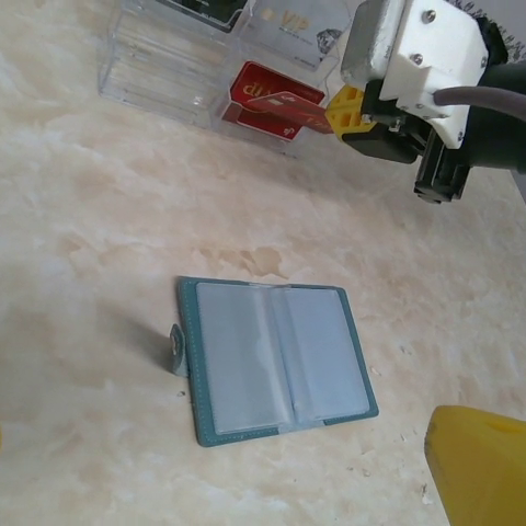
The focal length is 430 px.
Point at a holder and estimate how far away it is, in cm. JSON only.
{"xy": [274, 356], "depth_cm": 28.9}
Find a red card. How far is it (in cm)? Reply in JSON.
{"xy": [288, 105], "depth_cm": 36.2}
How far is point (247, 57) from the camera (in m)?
0.35
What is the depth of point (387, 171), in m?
0.50
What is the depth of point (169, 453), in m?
0.23
